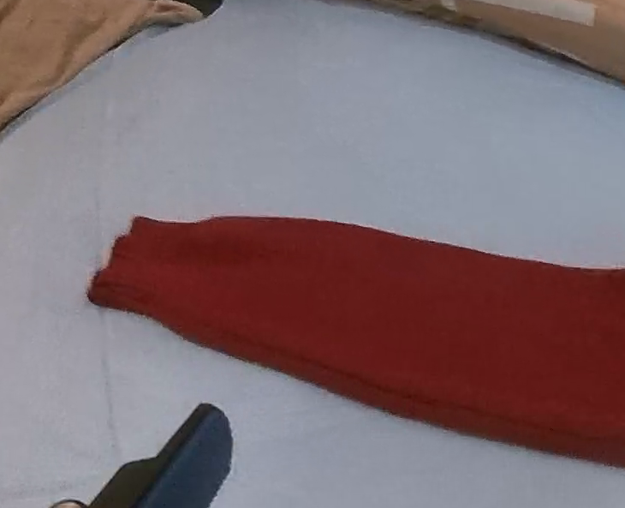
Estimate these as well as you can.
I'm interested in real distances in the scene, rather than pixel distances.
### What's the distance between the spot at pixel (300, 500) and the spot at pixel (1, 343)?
Approx. 196 mm.

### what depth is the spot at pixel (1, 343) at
Approx. 271 mm.

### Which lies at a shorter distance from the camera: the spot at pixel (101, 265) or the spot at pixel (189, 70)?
The spot at pixel (101, 265).

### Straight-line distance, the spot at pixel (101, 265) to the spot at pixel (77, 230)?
Approx. 44 mm.

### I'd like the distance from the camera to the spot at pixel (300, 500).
Approx. 212 mm.

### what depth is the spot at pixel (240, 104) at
Approx. 453 mm.

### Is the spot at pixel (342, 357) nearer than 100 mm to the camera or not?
No.

